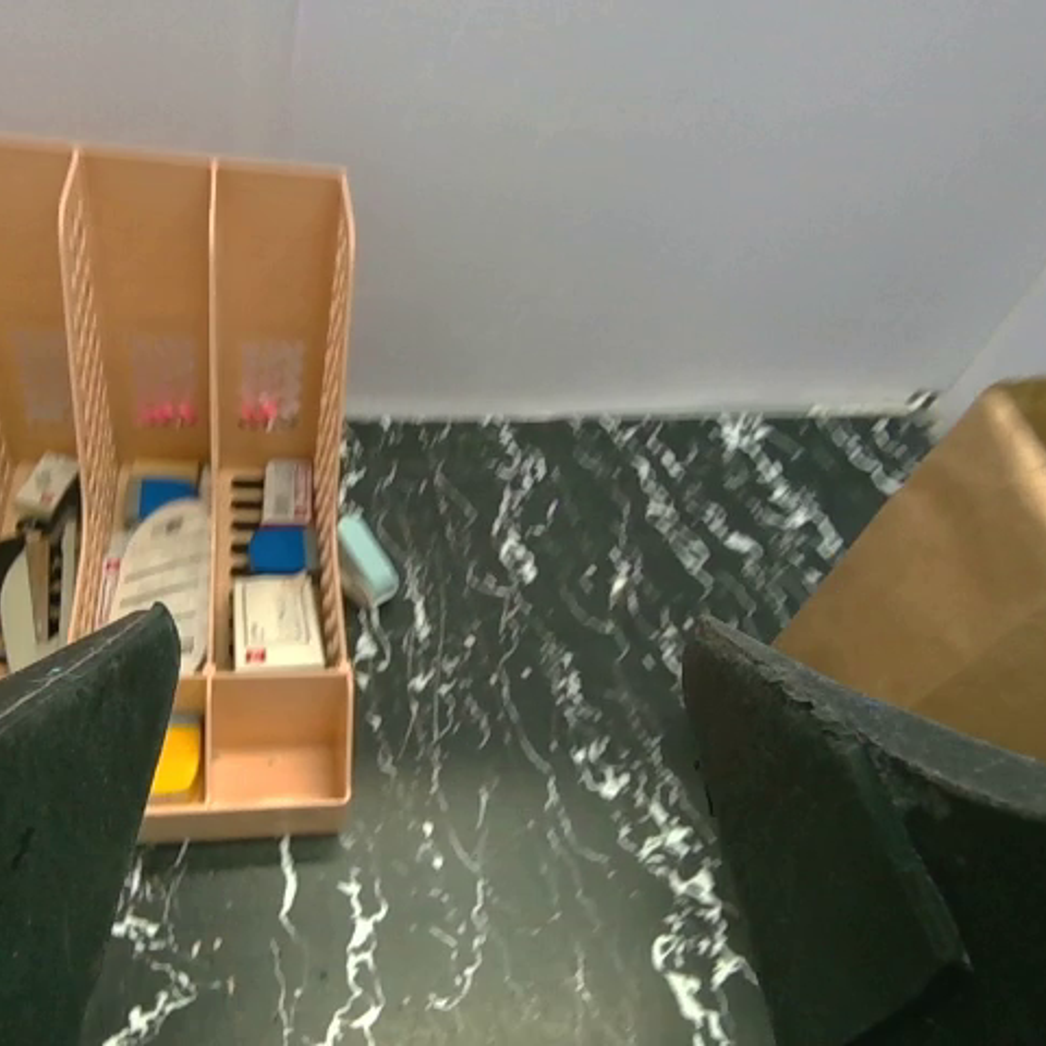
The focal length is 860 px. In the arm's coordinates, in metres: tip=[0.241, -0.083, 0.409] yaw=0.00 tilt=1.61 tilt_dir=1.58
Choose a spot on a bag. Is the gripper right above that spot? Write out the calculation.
Bag: pixel (977, 611)
Where the gripper would land: below the image
Offset right in the image ~ 0.305 m
Offset up in the image ~ 0.169 m
Image right, in the arm's axes = (cos(yaw), sin(yaw)) = (cos(0.00), sin(0.00)) = (1.000, 0.000)
Image up, in the arm's axes = (-sin(yaw), cos(yaw)) = (0.000, 1.000)
Move = offset right * image right + offset up * image up = 0.305 * (1.000, 0.000) + 0.169 * (0.000, 1.000) = (0.305, 0.169) m
Goal = tip + move = (0.241, -0.083) + (0.305, 0.169) = (0.546, 0.086) m
Distance to move = sqrt(0.305**2 + 0.169**2) = 0.349 m
Lined up (within 0.02 m)? 0.349 >= 0.02, so no
